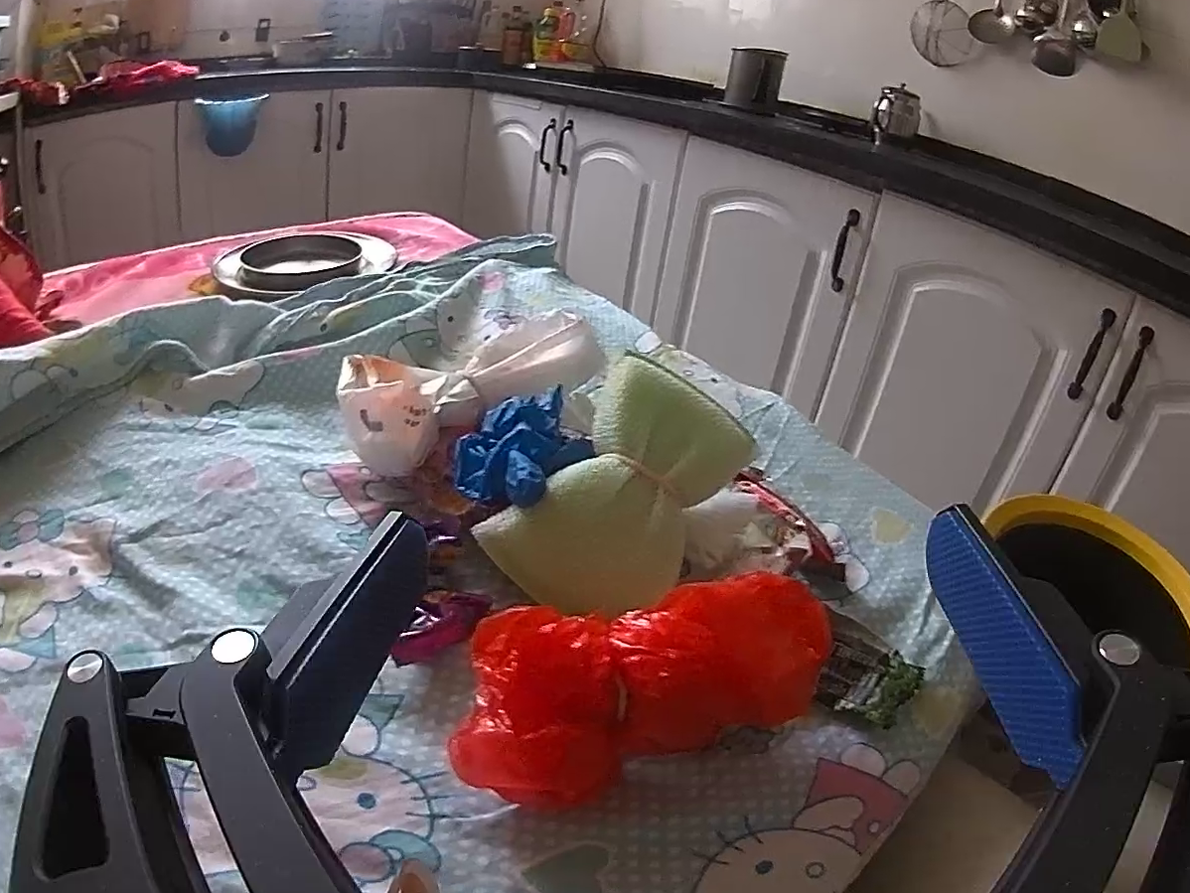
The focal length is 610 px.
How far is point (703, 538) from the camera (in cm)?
29.0
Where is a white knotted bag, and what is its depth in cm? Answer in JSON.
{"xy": [413, 409], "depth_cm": 29.5}
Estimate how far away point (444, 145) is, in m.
1.57
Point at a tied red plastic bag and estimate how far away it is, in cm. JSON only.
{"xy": [642, 677], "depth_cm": 17.3}
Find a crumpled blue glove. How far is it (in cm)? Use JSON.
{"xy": [513, 449], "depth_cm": 26.1}
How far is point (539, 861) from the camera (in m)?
0.15
